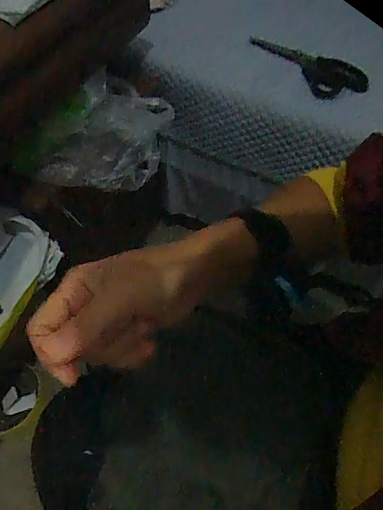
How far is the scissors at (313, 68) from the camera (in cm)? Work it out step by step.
Edges: (250, 44), (366, 75)
True size across the view ~ 21.0 cm
Apparent size = sqrt((366 - 250)**2 + (75 - 44)**2) = 120 px
Focal length ~ 400 px
Distance from the camera = focal length * true size / apparent size = 400 * 21.0 / 120 = 70.0 cm
